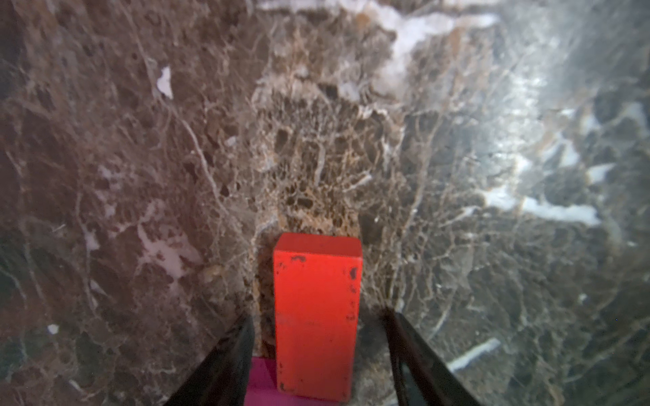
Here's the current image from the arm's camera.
- In the picture from the camera on the wrist, what's the up/down difference between the magenta block at column 260, row 380 and the gripper's direction line?
A) down by 2.2 cm
B) up by 2.2 cm
- A
- What planar nudge makes the fingers point straight at the red block at column 317, row 316?
- left by 0.1 cm and up by 1.8 cm
- In the left-right direction, how far is the magenta block at column 260, row 380 from the fingers?
A) left by 2.6 cm
B) right by 2.6 cm
- A
